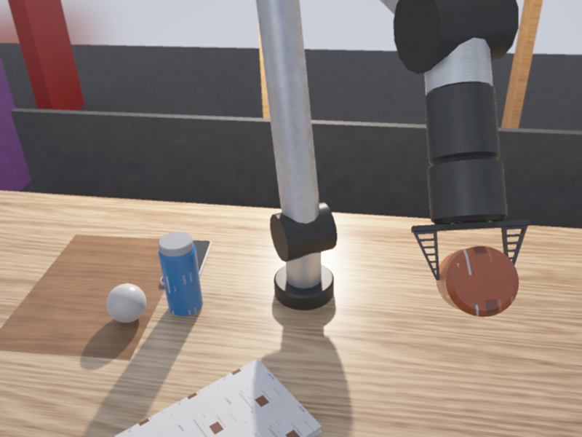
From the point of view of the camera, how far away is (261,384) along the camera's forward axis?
856 millimetres

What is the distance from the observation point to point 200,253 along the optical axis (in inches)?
45.52

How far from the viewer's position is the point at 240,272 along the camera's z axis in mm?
1115

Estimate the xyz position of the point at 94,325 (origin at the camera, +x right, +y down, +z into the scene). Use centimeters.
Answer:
(-34.2, 18.7, 99.4)

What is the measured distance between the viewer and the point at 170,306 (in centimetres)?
100.2

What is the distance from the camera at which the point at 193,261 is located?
0.961 metres

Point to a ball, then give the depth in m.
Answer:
(126,303), 0.960 m

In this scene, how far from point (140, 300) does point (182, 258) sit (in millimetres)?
113

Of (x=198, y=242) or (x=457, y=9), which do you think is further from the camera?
(x=198, y=242)

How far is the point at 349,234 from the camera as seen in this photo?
1216 mm

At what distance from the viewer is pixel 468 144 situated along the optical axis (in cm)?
53.6

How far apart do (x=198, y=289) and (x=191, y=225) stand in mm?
297

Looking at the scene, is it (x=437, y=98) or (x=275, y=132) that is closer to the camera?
(x=437, y=98)

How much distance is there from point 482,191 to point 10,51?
5967 mm

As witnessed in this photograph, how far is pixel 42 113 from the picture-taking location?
1.489 meters

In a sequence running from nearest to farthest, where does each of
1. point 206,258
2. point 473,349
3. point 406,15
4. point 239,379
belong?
point 406,15, point 239,379, point 473,349, point 206,258

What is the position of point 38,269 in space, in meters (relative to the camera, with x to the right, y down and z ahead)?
(-0.505, 0.101, 1.142)

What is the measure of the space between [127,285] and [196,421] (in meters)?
0.290
